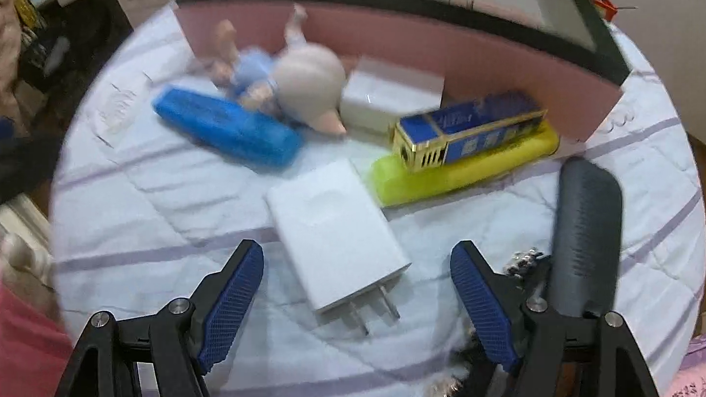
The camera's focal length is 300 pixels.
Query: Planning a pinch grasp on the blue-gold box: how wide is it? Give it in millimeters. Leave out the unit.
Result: 23
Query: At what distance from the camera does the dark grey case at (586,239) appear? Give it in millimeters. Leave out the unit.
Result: 104
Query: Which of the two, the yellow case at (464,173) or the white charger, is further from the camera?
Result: yellow case
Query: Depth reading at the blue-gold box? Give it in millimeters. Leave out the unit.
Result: 116
